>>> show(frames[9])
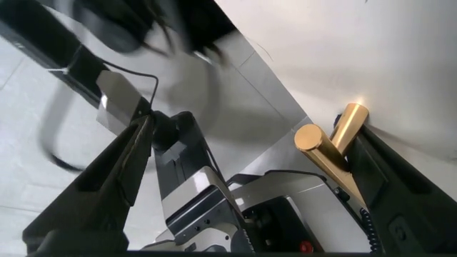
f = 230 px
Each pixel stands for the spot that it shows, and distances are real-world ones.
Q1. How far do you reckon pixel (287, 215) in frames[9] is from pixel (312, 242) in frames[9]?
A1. About 3.2 inches

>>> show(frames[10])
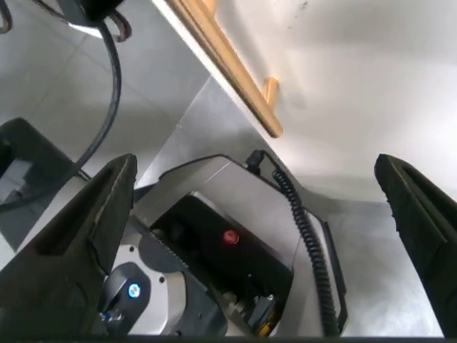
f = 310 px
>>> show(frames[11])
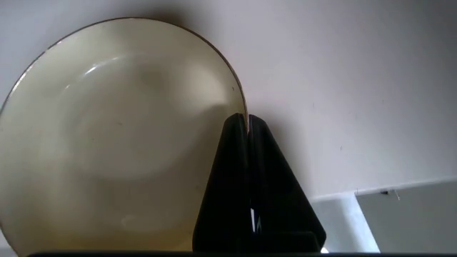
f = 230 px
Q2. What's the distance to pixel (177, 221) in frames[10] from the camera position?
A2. About 23.6 inches

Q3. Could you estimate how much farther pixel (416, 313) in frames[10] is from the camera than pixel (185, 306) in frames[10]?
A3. About 10.5 inches

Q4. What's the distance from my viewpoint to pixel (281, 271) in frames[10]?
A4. About 20.8 inches

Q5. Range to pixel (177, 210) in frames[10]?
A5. About 24.0 inches

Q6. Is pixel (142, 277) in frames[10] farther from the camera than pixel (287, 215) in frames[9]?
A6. No

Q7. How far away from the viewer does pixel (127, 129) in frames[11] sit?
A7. About 6.2 inches

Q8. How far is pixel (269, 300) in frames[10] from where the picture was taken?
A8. About 20.4 inches

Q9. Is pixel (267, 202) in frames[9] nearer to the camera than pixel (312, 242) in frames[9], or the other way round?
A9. Pixel (312, 242) in frames[9]

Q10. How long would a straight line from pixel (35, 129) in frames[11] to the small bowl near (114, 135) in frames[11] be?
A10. About 1.9 inches

